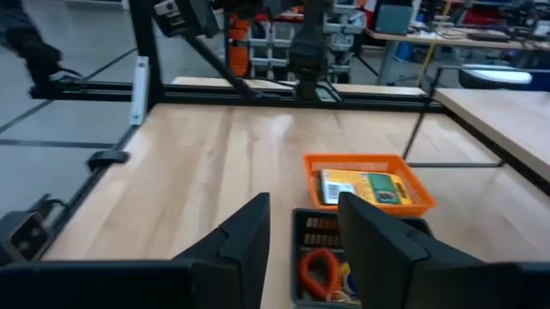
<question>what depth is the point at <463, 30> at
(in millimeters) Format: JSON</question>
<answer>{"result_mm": 2414}</answer>
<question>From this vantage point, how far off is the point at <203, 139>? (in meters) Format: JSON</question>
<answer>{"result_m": 0.539}</answer>
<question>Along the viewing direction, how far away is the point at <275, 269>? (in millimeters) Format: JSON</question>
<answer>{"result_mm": 318}</answer>
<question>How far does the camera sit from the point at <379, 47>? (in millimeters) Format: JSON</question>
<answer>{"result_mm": 3536}</answer>
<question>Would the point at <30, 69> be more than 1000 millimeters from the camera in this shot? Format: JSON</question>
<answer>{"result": false}</answer>
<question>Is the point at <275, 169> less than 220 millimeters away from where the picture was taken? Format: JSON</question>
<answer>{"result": false}</answer>
